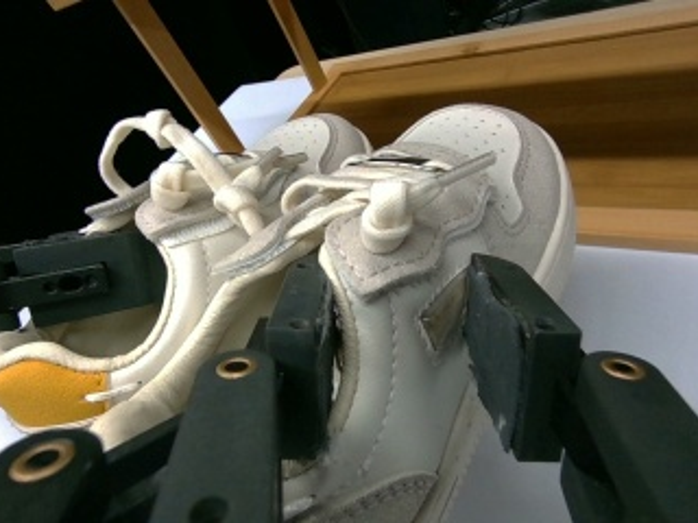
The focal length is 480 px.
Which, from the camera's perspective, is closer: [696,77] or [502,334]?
[502,334]

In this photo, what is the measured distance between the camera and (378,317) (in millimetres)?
90

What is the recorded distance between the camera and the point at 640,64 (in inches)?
12.48

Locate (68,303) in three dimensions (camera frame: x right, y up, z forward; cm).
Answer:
(-7.2, -1.1, 12.3)

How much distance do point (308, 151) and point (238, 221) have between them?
5.8 cm

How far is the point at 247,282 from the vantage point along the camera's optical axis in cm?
10.5

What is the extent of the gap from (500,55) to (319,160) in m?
0.30

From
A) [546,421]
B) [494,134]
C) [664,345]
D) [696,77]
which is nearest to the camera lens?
[546,421]

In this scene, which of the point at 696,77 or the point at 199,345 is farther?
the point at 696,77

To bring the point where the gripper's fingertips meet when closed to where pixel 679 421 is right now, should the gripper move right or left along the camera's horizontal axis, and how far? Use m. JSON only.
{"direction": "right", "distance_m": 0.028}

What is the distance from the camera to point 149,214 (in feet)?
0.44

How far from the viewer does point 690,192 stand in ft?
0.77

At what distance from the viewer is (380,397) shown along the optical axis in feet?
0.29

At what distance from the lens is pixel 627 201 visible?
0.25 metres

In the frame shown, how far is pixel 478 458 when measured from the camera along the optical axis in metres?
0.20

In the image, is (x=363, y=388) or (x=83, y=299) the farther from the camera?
(x=83, y=299)

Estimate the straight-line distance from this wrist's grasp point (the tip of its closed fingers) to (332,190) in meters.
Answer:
0.03

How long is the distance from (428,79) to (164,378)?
0.38 m

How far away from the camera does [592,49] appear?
1.149 ft

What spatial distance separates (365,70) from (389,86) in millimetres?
56

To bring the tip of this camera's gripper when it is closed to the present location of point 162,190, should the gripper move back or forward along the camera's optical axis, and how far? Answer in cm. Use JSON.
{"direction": "forward", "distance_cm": 2.1}

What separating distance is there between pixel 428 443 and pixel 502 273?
0.119 ft

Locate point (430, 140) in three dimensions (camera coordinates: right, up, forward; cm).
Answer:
(2.8, 4.1, 16.0)

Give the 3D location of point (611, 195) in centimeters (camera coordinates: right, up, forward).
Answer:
(14.3, 3.6, 25.4)

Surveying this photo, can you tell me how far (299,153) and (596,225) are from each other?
16.1cm

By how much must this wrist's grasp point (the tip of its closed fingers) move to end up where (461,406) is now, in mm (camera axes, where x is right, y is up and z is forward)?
(12, -24, -14)

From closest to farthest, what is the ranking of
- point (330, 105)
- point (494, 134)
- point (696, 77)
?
point (494, 134), point (696, 77), point (330, 105)
